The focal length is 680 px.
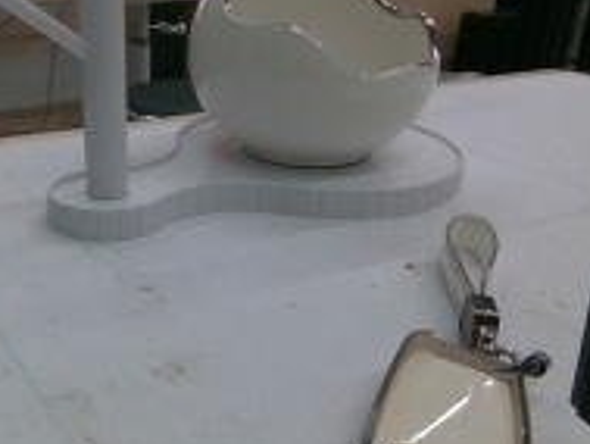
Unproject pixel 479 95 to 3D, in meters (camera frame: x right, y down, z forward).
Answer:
(0.174, -0.122, 0.698)

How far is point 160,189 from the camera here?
33.0 centimetres

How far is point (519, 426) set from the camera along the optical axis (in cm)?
18.8

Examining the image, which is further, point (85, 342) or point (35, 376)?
point (85, 342)

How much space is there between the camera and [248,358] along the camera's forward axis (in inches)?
8.72

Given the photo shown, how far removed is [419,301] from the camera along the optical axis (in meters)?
0.275

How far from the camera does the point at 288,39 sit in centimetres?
32.2

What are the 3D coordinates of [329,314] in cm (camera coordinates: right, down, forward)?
(1.2, 3.5, 25.8)

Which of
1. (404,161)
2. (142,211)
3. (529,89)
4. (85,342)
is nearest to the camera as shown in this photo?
(85,342)

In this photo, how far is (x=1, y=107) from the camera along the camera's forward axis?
6.937 feet

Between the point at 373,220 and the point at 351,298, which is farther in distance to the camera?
the point at 373,220

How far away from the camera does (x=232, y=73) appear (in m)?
0.337

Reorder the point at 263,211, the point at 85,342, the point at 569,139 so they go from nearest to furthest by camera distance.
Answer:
the point at 85,342 → the point at 263,211 → the point at 569,139

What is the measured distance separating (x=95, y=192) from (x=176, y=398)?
0.476 ft

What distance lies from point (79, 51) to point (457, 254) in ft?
0.606

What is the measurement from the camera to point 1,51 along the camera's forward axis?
2.048 meters

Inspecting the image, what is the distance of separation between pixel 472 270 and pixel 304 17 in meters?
0.201

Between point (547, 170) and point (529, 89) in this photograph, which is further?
point (529, 89)

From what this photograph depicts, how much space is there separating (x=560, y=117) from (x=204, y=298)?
1.540 feet

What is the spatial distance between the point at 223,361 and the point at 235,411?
0.087ft

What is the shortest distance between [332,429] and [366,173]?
0.682 feet

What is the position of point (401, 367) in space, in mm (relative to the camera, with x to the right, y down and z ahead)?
(30, 43, 205)

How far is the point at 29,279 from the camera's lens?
0.835 feet
